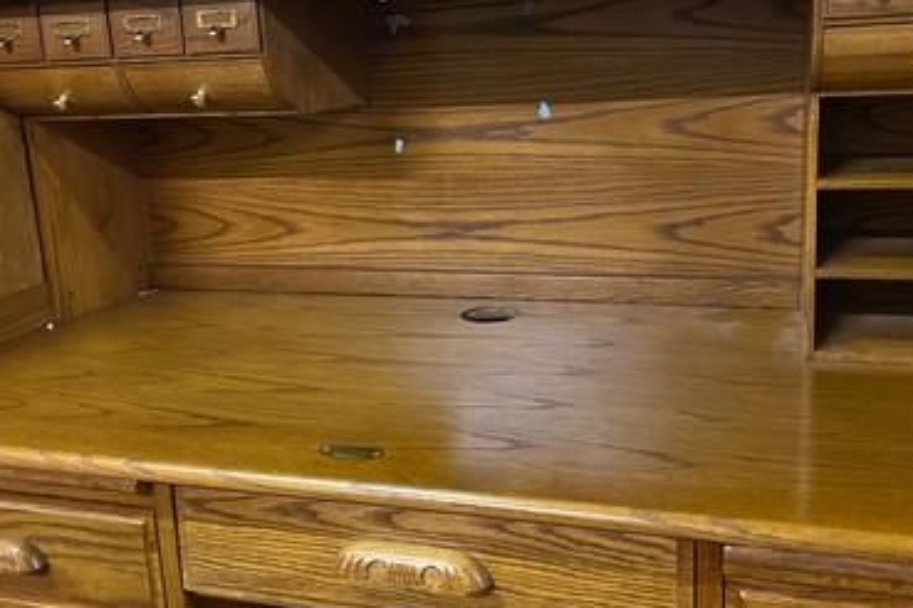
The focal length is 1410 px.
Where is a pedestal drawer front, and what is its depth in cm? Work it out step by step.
Position in the image: (441, 569)
Edges: (184, 540), (689, 599)
Span in pixels = √((689 − 184)² + (599 − 540)²) = 508 px
Actual span ≈ 58.9 cm
Distance from the camera = focal length × actual span ÷ span in pixels = 1410 × 58.9 ÷ 508 = 163.5 cm
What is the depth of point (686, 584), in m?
1.564
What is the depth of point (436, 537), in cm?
162.8
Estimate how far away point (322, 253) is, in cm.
233.3
